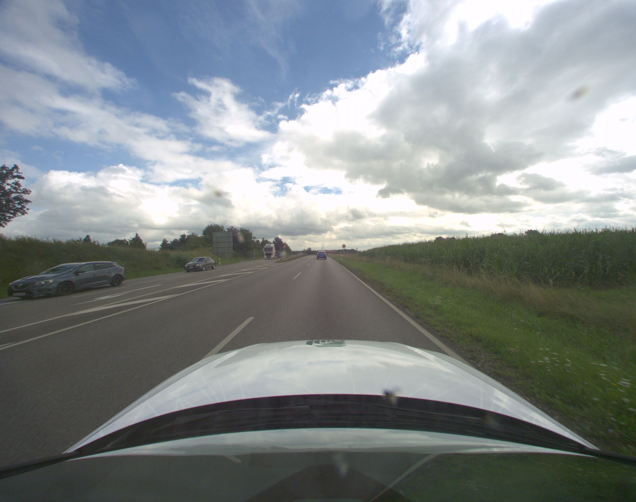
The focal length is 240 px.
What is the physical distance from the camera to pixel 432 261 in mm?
15527

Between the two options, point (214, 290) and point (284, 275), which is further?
point (284, 275)

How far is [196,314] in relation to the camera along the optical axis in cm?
605

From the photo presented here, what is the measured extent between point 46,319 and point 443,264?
51.0ft

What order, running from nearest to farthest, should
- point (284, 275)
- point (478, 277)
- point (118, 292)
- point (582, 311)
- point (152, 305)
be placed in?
point (582, 311)
point (152, 305)
point (478, 277)
point (118, 292)
point (284, 275)

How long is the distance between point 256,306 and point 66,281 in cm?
1048

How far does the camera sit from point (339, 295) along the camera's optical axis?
820 cm

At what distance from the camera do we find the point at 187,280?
1486cm

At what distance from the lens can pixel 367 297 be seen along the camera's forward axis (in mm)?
7791

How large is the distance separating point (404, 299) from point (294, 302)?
3349 millimetres

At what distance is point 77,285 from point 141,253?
1976 centimetres

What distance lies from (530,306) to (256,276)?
1297 centimetres

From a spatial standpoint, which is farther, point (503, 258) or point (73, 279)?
point (73, 279)

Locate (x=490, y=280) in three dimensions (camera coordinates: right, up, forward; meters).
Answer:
(5.72, -1.02, 8.10)

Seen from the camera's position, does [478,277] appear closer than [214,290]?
Yes

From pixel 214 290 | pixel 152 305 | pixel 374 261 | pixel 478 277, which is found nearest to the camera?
pixel 152 305

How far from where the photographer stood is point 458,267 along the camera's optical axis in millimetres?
11249

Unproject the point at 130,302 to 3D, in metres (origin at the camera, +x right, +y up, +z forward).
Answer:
(-6.20, -1.70, 7.70)

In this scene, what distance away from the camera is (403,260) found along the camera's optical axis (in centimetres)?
2097

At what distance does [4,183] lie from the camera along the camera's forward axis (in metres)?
15.7

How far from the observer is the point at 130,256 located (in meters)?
24.7

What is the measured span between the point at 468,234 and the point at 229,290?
1755 cm

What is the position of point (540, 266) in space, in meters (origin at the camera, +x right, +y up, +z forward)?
(8.07, -0.60, 8.82)
